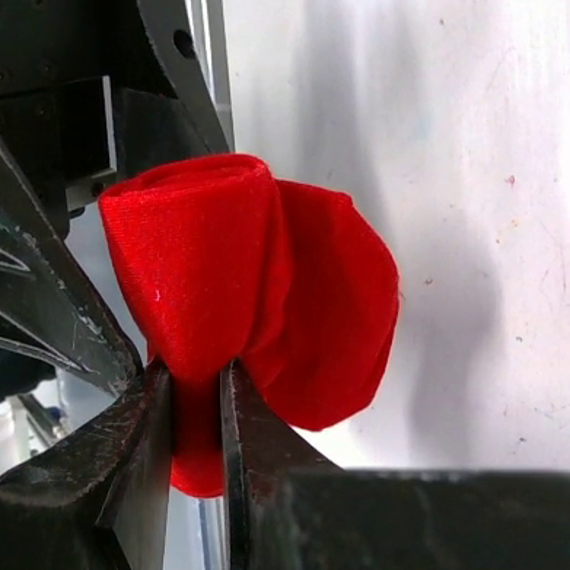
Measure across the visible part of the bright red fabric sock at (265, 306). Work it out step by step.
Actual size: about 7.0 cm
Endpoints: (224, 155), (298, 425)
Apparent size = sqrt((298 - 224)^2 + (425 - 155)^2) = 280 px
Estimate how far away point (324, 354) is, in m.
0.14
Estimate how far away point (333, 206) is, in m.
0.14
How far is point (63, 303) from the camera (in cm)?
13.3
